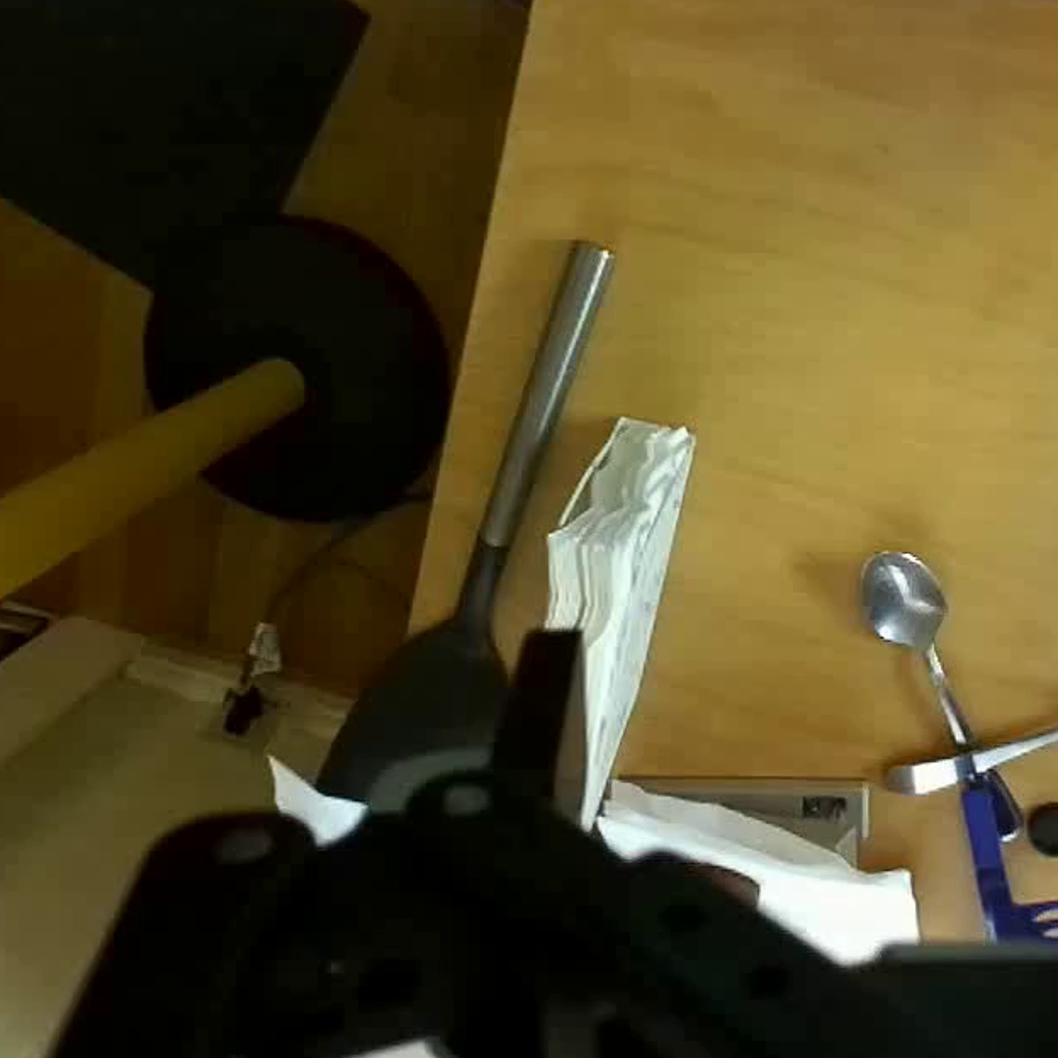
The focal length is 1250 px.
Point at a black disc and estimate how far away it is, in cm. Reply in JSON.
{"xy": [287, 292], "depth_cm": 165.7}
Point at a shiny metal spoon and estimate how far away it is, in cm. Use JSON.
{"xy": [899, 590], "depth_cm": 64.2}
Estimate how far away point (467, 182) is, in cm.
156.3
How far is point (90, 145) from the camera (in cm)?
158.3
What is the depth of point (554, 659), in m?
0.147
